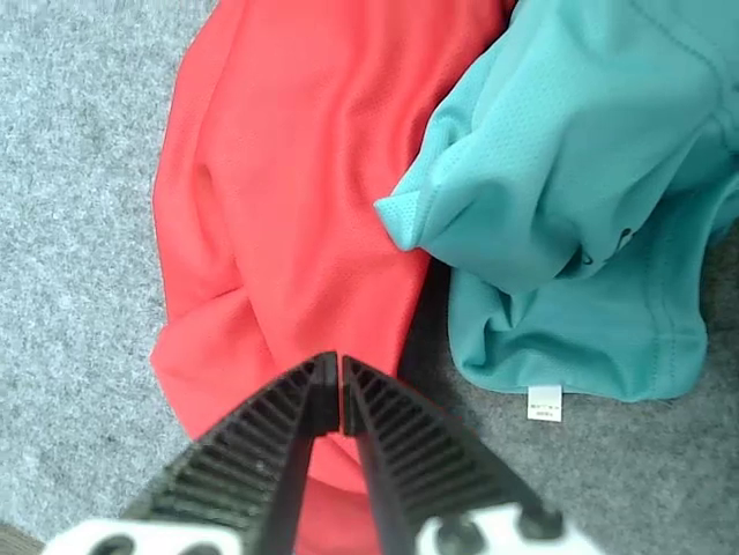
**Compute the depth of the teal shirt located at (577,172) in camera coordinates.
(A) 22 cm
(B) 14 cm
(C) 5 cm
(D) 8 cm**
B

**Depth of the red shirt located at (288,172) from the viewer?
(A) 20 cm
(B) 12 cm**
A

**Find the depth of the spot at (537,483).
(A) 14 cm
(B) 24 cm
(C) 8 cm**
B

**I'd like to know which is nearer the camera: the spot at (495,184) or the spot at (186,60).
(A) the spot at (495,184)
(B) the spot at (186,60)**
A

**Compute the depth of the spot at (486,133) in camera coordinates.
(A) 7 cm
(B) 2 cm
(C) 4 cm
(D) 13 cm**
D

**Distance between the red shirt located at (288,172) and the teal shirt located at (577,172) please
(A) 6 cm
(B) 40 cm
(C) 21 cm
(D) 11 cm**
D

